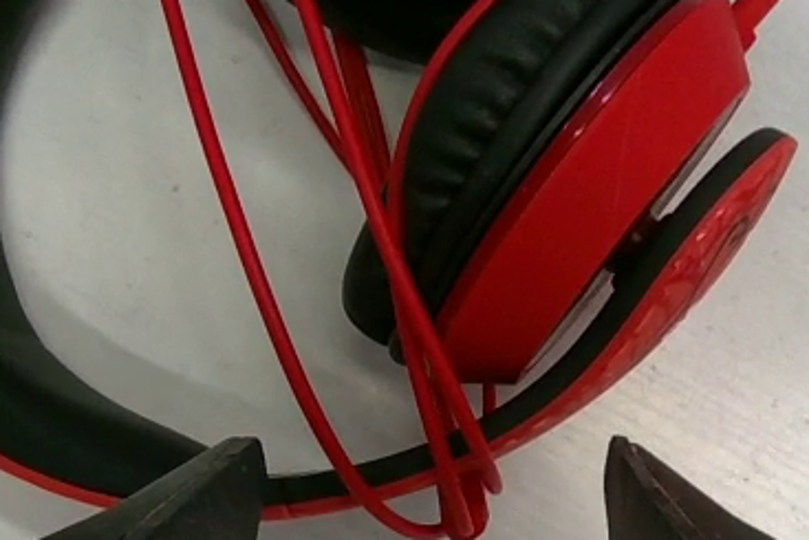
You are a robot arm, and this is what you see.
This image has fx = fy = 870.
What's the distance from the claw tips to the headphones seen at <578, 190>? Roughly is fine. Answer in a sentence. Measured from the fingertips, the headphones seen at <578, 190> is 5cm away.
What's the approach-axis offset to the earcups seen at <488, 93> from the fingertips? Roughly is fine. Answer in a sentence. The along-axis distance from the fingertips to the earcups seen at <488, 93> works out to 3cm.
